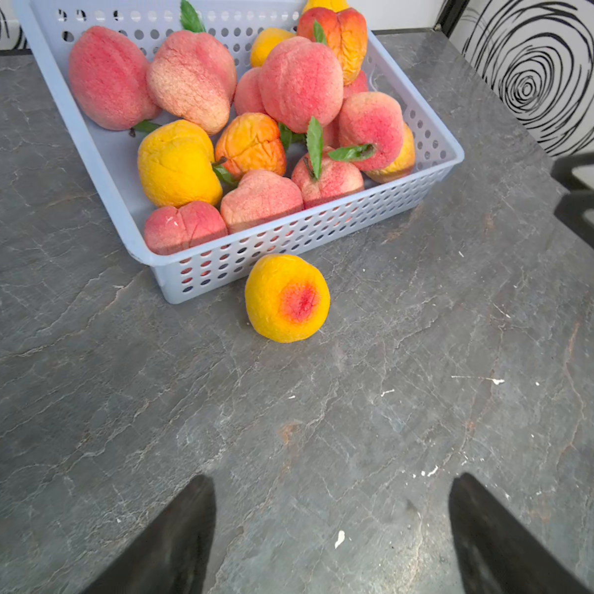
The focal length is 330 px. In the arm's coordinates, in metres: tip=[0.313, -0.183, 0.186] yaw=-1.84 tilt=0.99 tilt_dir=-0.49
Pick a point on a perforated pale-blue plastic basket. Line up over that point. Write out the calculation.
Perforated pale-blue plastic basket: at (270, 247)
Spot straight below the gripper: (252, 487)
Offset right in the picture ≈ -0.009 m, after correcting for the viewing angle (in raw pixels, the point is right of the landing spot)
Offset up in the picture ≈ 0.170 m
Picture right, in the arm's axes = (cos(yaw), sin(yaw)) = (cos(-1.84), sin(-1.84)) = (-0.266, -0.964)
Picture up, in the arm's axes = (-sin(yaw), cos(yaw)) = (0.964, -0.266)
Move = offset right × picture right + offset up × picture up = -0.009 × (-0.266, -0.964) + 0.170 × (0.964, -0.266) = (0.166, -0.037) m
Target = tip + move = (0.313, -0.183) + (0.166, -0.037) = (0.479, -0.220) m
Length of the move = √(0.166² + (-0.037)²) = 0.170 m
Lined up to begin with (within 0.02 m)? 0.170 ≥ 0.02, so no
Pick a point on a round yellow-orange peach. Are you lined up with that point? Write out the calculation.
Round yellow-orange peach: at (287, 299)
Spot straight below the gripper: (252, 487)
Offset right in the picture ≈ 0.006 m
Offset up in the picture ≈ 0.118 m
Picture right, in the arm's axes = (cos(yaw), sin(yaw)) = (cos(-1.84), sin(-1.84)) = (-0.266, -0.964)
Picture up, in the arm's axes = (-sin(yaw), cos(yaw)) = (0.964, -0.266)
Move = offset right × picture right + offset up × picture up = 0.006 × (-0.266, -0.964) + 0.118 × (0.964, -0.266) = (0.112, -0.037) m
Target = tip + move = (0.313, -0.183) + (0.112, -0.037) = (0.425, -0.220) m
Length of the move = √(0.112² + (-0.037)²) = 0.118 m
Lined up (within 0.02 m)? 0.118 ≥ 0.02, so no
